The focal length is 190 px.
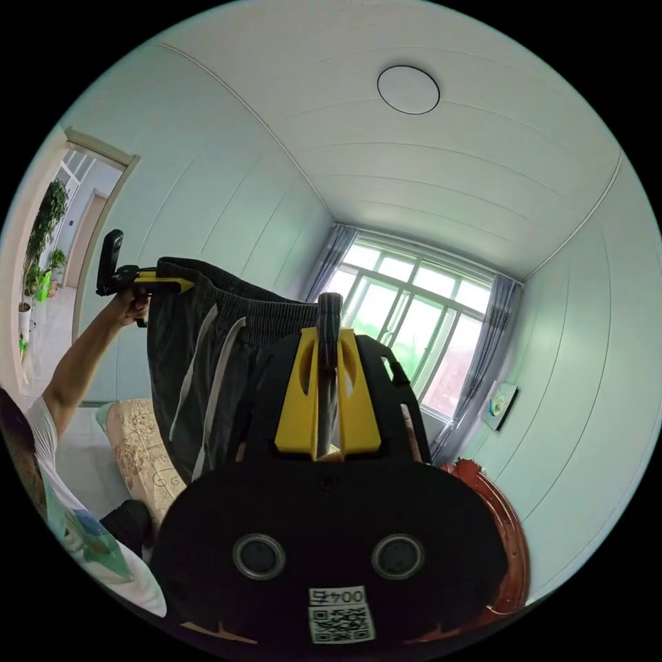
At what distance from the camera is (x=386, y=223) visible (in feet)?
9.607

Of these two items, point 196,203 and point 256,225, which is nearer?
point 196,203

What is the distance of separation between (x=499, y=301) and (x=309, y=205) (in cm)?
345.3

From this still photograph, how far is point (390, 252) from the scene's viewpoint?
328.6 centimetres

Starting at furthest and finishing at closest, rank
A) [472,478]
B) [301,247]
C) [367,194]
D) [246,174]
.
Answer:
[301,247], [367,194], [246,174], [472,478]

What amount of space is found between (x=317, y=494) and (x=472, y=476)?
8.049 ft

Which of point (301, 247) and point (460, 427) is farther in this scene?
point (301, 247)

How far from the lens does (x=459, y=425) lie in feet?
7.513

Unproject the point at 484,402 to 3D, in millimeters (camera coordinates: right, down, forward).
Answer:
(2157, 935, 2153)

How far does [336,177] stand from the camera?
2.293 m

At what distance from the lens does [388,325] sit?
311.2 centimetres

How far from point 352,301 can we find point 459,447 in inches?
119.05

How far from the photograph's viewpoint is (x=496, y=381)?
6.806 feet

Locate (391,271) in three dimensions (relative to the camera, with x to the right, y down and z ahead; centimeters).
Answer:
(104.5, -115.7, 324.2)

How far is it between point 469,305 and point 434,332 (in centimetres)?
76.4

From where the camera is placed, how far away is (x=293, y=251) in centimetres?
308.7

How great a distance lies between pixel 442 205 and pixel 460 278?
1.314m

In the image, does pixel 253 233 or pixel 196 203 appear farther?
pixel 253 233

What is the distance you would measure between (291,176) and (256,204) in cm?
77.5

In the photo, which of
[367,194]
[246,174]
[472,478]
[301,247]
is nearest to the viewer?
[472,478]

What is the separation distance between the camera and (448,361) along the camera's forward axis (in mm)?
2639

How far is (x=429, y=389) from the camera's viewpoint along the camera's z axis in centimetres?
269.2

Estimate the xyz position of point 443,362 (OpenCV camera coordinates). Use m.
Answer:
(1.694, 0.396, 2.674)
